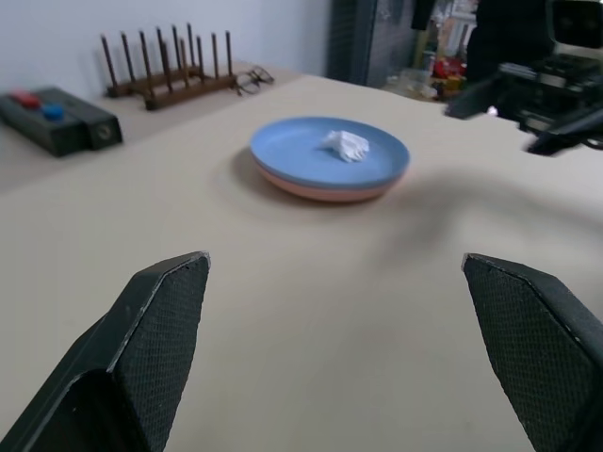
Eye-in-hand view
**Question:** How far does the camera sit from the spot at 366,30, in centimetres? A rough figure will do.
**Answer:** Around 107 centimetres.

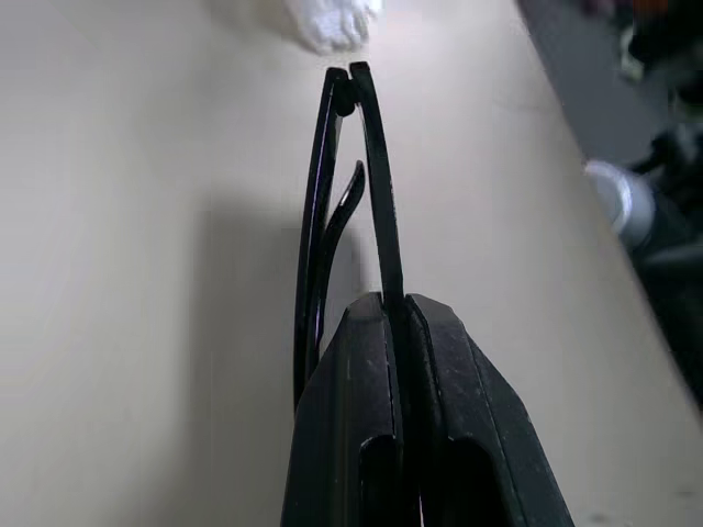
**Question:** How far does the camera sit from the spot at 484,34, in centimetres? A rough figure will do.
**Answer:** Around 21 centimetres.

